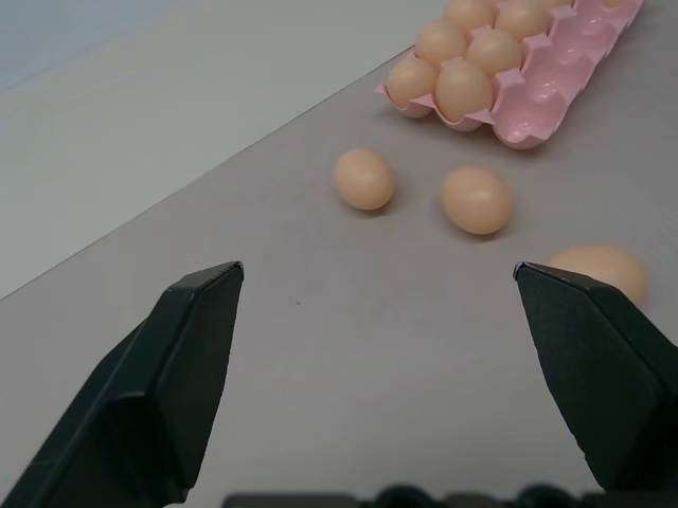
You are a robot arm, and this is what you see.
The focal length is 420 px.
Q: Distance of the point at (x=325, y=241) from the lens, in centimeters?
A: approx. 27.9 centimeters
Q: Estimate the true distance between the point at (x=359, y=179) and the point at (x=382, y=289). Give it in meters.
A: approx. 0.073 meters
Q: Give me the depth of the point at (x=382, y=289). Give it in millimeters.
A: approx. 248 millimeters
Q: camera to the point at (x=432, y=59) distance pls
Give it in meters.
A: approx. 0.329 meters
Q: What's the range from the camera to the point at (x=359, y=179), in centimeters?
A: approx. 26.8 centimeters
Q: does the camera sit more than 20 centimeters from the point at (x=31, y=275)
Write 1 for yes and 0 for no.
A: 1
